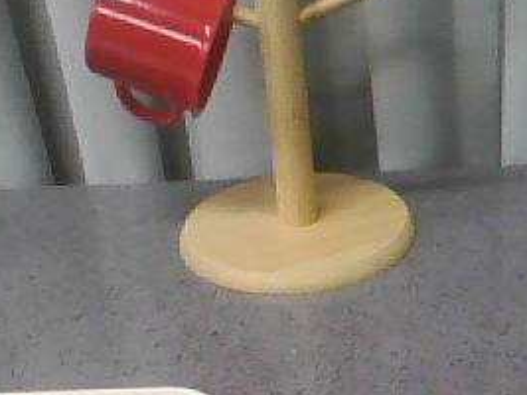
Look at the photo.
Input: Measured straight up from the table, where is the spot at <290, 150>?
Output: approx. 2.3 inches
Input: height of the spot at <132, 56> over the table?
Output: approx. 5.0 inches
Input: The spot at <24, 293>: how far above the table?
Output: approx. 0.0 inches
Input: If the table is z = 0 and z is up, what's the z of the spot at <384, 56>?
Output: approx. 3.1 inches
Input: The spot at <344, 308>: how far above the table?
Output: approx. 0.0 inches
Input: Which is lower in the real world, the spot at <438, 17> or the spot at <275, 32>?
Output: the spot at <438, 17>
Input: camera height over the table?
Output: approx. 11.3 inches
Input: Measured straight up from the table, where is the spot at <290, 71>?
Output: approx. 4.2 inches
